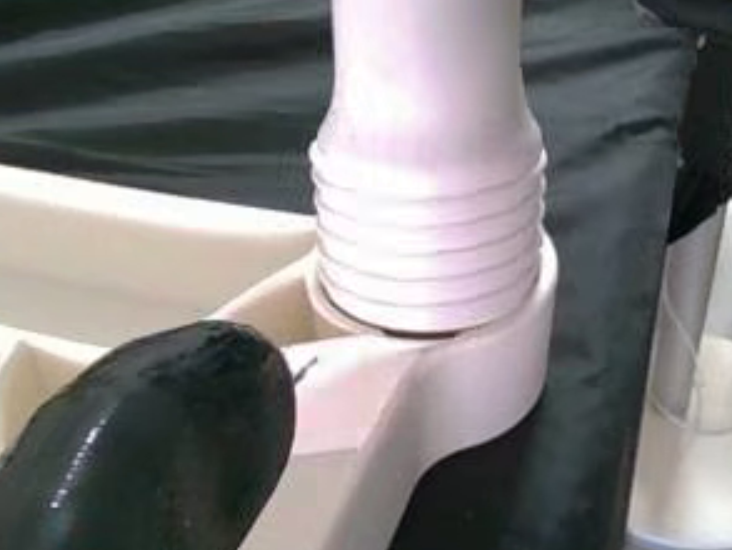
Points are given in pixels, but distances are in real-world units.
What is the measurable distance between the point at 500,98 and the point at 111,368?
4.63 inches

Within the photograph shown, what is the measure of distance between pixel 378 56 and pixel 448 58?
0.013 m

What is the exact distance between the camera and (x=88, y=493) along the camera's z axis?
0.227ft

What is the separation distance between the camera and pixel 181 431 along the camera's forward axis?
8.0 centimetres

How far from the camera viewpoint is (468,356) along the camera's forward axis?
0.702 feet

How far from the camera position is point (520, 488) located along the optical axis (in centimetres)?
21.7

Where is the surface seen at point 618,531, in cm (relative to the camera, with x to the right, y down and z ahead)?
(5.9, 5.9, 23.0)

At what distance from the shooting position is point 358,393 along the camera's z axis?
0.207 meters

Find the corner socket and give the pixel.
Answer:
[450,368]

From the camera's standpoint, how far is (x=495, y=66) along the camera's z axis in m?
0.183

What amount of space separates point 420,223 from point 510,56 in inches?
1.40

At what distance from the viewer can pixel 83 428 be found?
76 millimetres

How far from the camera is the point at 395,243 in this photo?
199mm

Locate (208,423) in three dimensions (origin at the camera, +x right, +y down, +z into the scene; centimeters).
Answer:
(-1.3, 1.2, 8.5)
